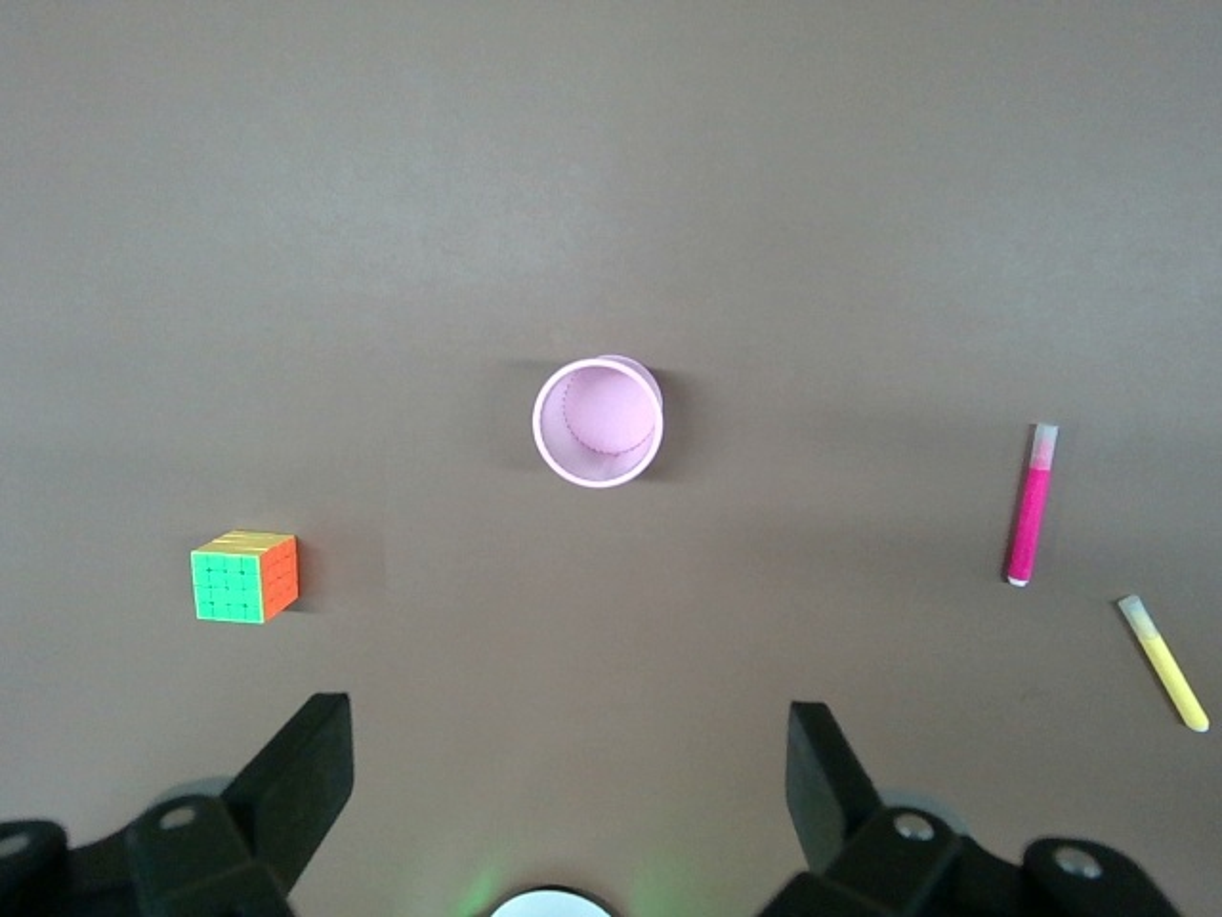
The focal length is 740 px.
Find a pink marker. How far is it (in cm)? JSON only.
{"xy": [1045, 434], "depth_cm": 57.6}
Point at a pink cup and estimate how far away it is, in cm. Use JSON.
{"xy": [600, 405], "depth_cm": 60.3}
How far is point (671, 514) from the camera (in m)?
0.621
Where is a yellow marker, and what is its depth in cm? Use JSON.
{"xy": [1152, 640], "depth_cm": 59.9}
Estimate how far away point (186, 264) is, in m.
0.617
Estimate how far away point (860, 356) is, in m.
0.581
